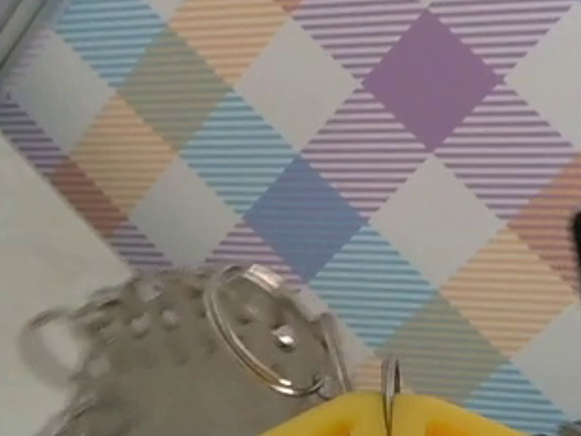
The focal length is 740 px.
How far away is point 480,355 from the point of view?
0.665 m

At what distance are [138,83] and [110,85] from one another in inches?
1.24

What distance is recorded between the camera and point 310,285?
71.0 centimetres

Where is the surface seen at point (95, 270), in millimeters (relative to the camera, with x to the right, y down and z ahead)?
(-163, 44, 657)

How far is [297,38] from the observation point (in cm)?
65.8

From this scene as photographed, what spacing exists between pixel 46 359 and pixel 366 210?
0.286m

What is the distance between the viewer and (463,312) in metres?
0.661

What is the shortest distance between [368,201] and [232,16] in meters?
0.209

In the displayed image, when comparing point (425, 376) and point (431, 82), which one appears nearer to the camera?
point (431, 82)

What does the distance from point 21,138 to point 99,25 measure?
0.150m

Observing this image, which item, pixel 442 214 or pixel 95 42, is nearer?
pixel 442 214

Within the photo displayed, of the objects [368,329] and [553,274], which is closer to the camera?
[553,274]

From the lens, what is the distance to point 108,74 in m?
0.738

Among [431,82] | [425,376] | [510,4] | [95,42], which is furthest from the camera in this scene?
[95,42]

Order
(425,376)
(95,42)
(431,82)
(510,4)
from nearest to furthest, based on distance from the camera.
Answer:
1. (510,4)
2. (431,82)
3. (425,376)
4. (95,42)

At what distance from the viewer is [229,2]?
2.211 ft

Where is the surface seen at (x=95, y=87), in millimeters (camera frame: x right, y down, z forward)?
(-190, -128, 747)

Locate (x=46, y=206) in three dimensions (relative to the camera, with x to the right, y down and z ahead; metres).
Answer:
(-0.210, -0.011, 0.676)

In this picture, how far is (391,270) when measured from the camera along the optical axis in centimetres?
67.7

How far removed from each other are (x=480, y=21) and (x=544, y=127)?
0.104 metres

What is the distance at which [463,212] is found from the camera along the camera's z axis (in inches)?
25.19

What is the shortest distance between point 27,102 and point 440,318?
1.522 ft

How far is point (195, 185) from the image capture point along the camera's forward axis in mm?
731
